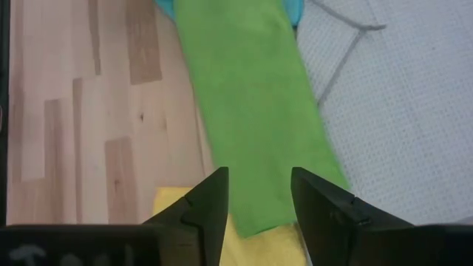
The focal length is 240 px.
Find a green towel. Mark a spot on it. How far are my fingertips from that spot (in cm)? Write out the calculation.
Where the fingertips would meet: at (260, 175), depth: about 10.9 cm
Green towel: at (263, 122), depth: about 29.8 cm
Forward = object depth - fingertip depth = 29.8 - 10.9 = 18.9 cm
Right of the fingertips: about 2.2 cm
Down from the fingertips: about -3.3 cm
Distance = sqrt(forward^2 + right^2 + down^2) = sqrt(18.9^2 + 2.2^2 + (-3.3)^2) = 19.3 cm
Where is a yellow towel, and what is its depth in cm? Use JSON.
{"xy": [273, 247], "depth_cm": 28.1}
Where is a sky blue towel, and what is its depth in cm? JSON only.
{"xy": [296, 11], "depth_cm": 33.3}
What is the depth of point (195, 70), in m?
0.32
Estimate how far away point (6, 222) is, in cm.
31.7
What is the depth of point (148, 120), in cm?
33.0
